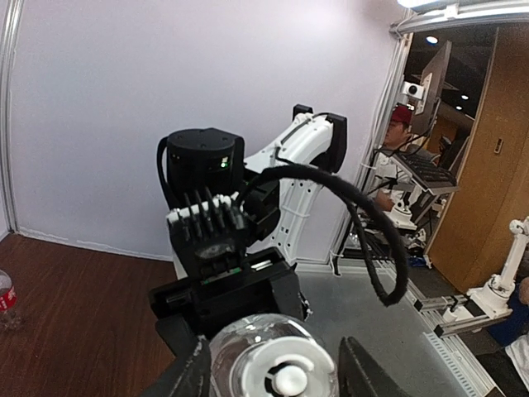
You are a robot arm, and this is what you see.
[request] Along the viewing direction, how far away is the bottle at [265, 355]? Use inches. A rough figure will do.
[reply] The camera is 3 inches from the bottle at [265, 355].
